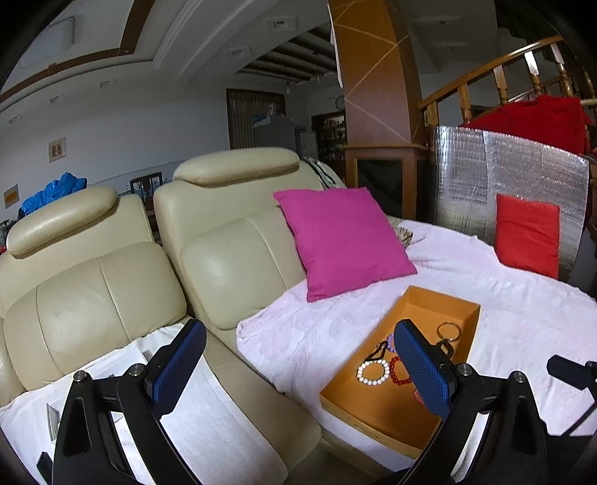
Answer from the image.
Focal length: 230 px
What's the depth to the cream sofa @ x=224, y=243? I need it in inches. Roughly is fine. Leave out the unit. 25
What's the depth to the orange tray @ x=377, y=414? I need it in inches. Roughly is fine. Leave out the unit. 12
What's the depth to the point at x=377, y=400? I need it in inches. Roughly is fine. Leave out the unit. 13
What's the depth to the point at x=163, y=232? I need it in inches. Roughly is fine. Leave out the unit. 28
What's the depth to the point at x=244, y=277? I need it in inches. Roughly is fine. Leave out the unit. 25
